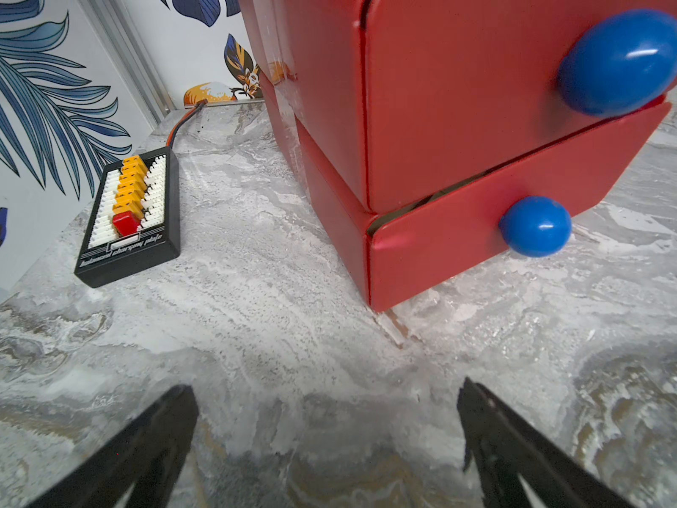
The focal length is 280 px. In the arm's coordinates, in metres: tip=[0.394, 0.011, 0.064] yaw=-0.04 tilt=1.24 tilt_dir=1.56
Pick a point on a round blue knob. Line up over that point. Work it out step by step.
Round blue knob: pixel (621, 66)
Where the gripper would land: (341, 440)
Gap right in the picture ~ 0.102 m
Gap up in the picture ~ 0.071 m
Picture right, in the arm's axes = (cos(yaw), sin(yaw)) = (cos(-0.04), sin(-0.04)) = (0.999, -0.040)
Picture up, in the arm's axes = (-sin(yaw), cos(yaw)) = (0.040, 0.999)
Move = gap right * picture right + gap up * picture up = 0.102 * (0.999, -0.040) + 0.071 * (0.040, 0.999) = (0.105, 0.067) m
New position = tip + move = (0.394, 0.011) + (0.105, 0.067) = (0.499, 0.078) m
Length of the move = sqrt(0.105**2 + 0.067**2) = 0.125 m
Lined up before the move (within 0.02 m)? 0.125 >= 0.02, so no
